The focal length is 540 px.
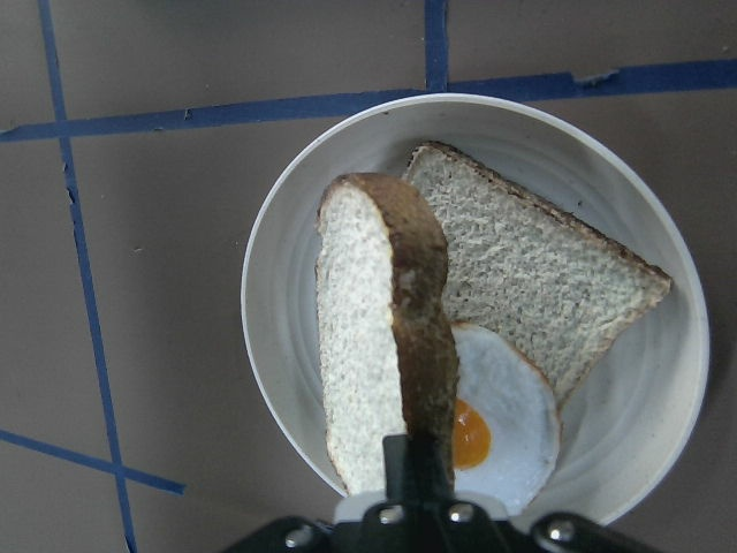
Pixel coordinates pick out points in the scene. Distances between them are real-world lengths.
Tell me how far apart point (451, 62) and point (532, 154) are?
5.5cm

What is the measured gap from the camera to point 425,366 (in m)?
0.144

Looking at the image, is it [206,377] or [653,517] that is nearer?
[653,517]

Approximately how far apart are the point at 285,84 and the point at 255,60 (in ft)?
0.068

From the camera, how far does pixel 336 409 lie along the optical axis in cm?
17.7

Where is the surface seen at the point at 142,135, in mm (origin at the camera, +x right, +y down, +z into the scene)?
(-129, -80, 302)

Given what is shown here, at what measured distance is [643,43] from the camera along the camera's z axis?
192 millimetres

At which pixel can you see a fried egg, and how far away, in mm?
(495, 416), 215 mm

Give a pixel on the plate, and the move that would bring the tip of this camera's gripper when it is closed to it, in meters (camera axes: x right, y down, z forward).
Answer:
(289,265), offset (-0.052, -0.063, 0.104)

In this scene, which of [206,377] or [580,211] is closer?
[580,211]

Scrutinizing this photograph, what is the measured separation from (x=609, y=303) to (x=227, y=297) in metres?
0.200

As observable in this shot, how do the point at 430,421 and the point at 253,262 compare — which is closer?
the point at 430,421

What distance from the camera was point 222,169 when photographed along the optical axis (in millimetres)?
284

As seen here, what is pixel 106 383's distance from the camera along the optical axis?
1.206ft

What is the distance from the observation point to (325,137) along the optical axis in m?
0.222

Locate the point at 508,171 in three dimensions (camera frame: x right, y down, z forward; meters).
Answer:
(0.054, -0.041, 0.209)

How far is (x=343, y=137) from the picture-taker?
22.4 centimetres

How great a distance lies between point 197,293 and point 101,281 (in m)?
0.079

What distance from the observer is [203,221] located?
298 millimetres
